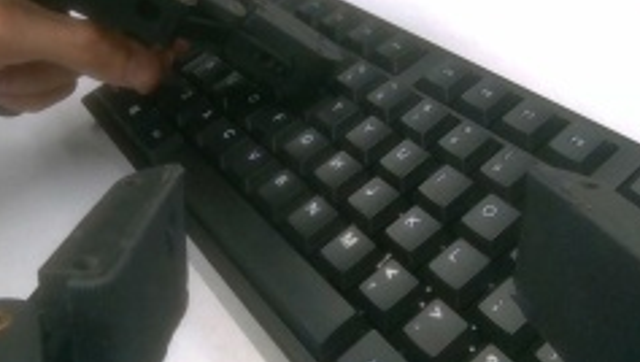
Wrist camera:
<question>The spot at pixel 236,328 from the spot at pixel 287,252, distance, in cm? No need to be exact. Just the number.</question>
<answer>3</answer>
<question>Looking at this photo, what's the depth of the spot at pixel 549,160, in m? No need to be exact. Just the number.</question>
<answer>0.19</answer>
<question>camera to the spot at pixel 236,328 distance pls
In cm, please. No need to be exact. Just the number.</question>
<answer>20</answer>
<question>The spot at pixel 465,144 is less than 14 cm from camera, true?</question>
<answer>no</answer>
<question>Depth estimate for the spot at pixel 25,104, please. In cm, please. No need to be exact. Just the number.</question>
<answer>25</answer>
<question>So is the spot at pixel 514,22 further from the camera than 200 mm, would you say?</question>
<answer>yes</answer>
